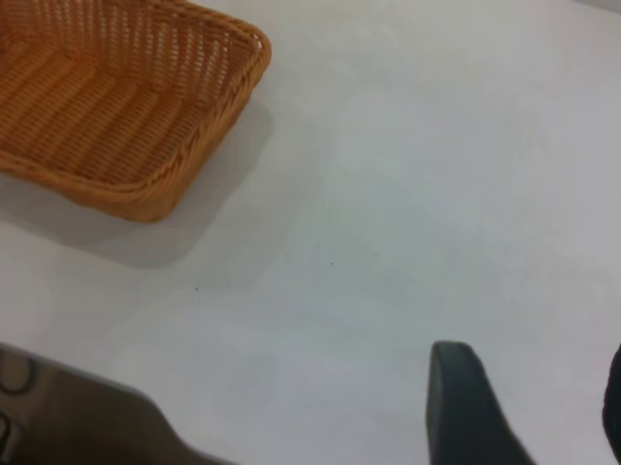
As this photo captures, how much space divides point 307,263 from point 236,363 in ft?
0.32

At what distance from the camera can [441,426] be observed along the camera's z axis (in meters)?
0.09

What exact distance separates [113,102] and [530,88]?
396mm

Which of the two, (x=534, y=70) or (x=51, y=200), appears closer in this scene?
(x=51, y=200)

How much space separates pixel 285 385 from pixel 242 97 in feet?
0.71

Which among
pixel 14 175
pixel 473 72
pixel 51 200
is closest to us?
pixel 14 175

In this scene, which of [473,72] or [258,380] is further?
[473,72]

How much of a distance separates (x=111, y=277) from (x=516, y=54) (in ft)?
1.48

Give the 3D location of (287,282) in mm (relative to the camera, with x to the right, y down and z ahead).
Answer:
(-14, 35, 460)

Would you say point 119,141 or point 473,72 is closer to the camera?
point 119,141

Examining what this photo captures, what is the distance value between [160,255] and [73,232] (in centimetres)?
7.2

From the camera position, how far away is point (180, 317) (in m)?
0.44

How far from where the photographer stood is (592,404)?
42.9 centimetres

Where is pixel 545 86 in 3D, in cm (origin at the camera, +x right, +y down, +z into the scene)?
(23.7, -14.9, 58.7)

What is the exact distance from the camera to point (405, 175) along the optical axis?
52.0cm

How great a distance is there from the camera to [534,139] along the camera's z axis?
0.55 meters

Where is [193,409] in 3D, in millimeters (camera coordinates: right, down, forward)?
(-77, 118, 408)

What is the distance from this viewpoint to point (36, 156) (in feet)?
1.60

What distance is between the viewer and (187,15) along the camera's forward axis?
0.49m

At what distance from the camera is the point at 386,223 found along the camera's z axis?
494mm

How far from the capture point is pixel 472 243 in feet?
1.61

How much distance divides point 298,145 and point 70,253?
211mm

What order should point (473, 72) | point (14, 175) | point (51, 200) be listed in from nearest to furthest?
point (14, 175) → point (51, 200) → point (473, 72)
